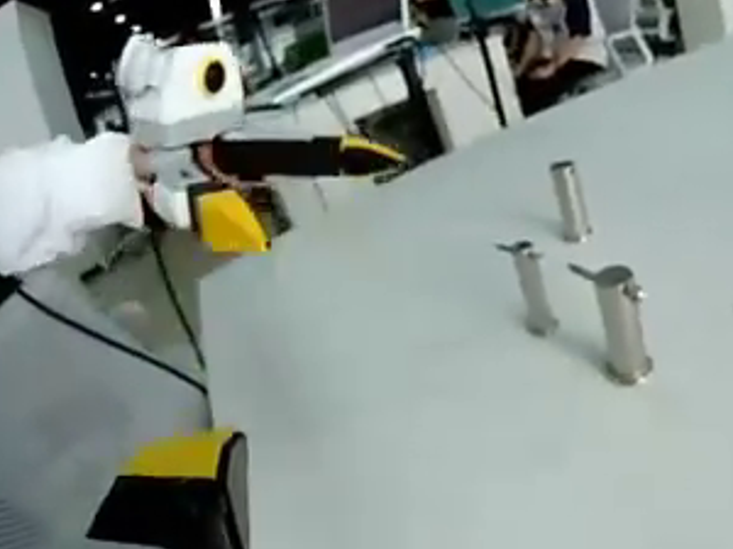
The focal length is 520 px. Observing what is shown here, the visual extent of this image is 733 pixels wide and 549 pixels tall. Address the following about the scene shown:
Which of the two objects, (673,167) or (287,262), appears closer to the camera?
(673,167)

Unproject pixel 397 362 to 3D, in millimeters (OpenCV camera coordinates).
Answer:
(19, 59, 349)

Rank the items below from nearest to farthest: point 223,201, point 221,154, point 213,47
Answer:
point 223,201, point 213,47, point 221,154

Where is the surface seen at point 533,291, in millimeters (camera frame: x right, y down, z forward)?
(98, 11, 294)

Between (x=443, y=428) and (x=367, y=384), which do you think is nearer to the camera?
(x=443, y=428)

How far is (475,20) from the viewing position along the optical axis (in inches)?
71.79

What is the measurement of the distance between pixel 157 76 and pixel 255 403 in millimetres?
232

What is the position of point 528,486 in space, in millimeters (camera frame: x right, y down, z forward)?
(70, 102, 221)

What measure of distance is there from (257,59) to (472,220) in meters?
5.079

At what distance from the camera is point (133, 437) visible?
31.2 centimetres

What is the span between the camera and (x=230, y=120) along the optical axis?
34.8 cm

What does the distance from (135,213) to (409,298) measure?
223mm

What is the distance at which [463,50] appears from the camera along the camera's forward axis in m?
2.075

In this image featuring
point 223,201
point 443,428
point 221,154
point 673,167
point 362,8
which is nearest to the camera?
point 223,201

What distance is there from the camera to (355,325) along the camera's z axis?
41.3 centimetres

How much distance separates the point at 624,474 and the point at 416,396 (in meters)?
0.138

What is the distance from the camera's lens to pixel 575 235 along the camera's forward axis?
0.385 meters

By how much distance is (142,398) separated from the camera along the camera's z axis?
0.352 metres

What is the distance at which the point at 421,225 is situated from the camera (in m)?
0.535

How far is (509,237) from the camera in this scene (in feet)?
1.433

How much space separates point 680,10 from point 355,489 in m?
3.656

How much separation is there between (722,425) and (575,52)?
2.364 meters

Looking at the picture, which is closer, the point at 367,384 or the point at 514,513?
the point at 514,513
